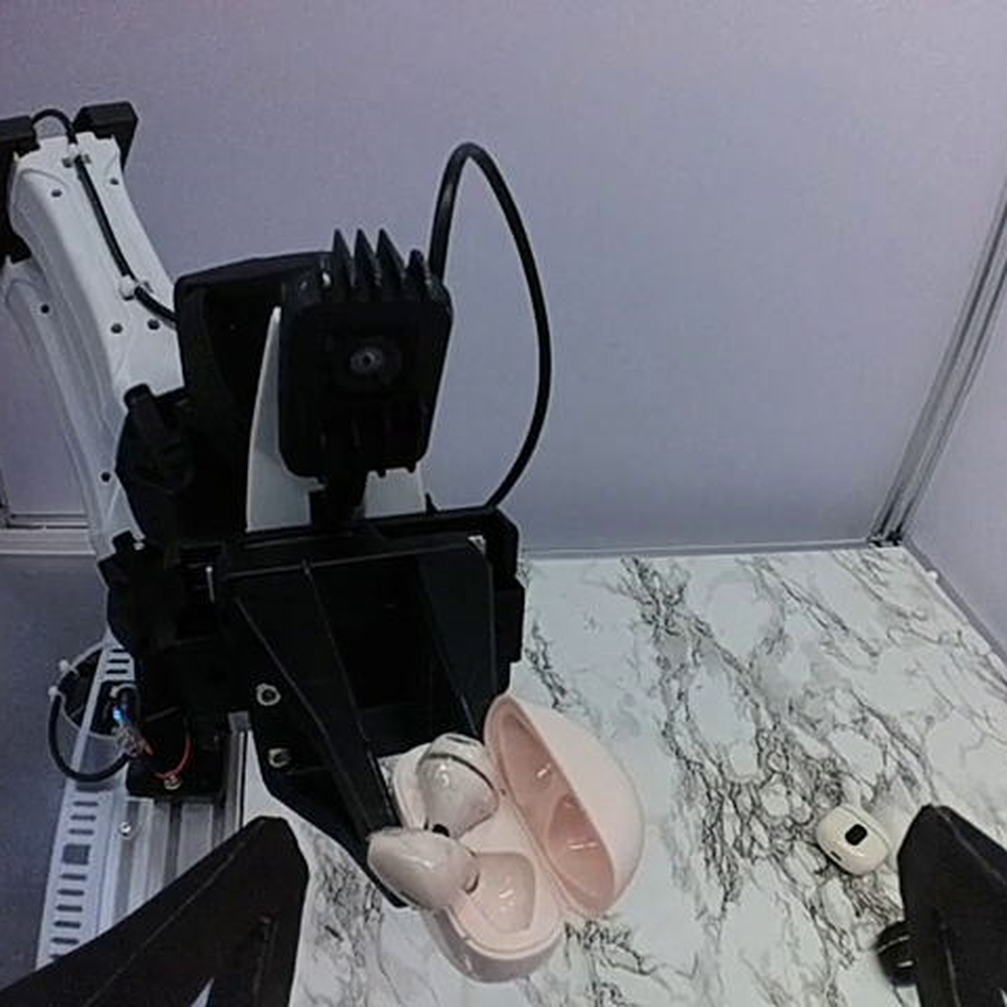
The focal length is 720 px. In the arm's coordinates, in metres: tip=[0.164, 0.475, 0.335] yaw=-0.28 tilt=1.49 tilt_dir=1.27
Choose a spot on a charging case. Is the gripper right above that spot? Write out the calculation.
Charging case: pixel (544, 842)
Where the gripper would land: (576, 940)
Gap right in the image ≈ -0.006 m
Gap up in the image ≈ 0.019 m
Image right, in the arm's axes = (cos(yaw), sin(yaw)) = (cos(-0.28), sin(-0.28)) = (0.961, -0.276)
Image up, in the arm's axes = (-sin(yaw), cos(yaw)) = (0.276, 0.961)
Move = gap right × image right + gap up × image up = -0.006 × (0.961, -0.276) + 0.019 × (0.276, 0.961) = (-0.001, 0.020) m
Goal = tip + move = (0.164, 0.475) + (-0.001, 0.020) = (0.163, 0.495) m
Distance to move = √((-0.001)² + 0.020²) = 0.02002 m
Lined up (within 0.02 m)? 0.02002 ≥ 0.02, so no
